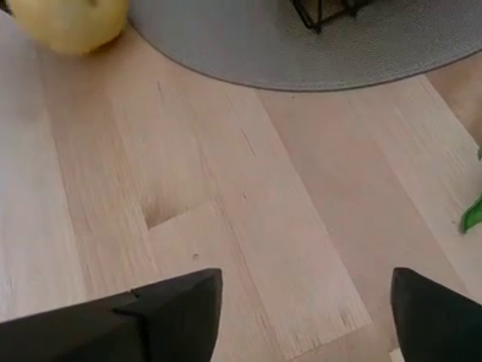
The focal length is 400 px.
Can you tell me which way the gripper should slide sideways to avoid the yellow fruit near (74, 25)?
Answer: right
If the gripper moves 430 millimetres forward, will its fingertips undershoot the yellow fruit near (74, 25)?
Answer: no
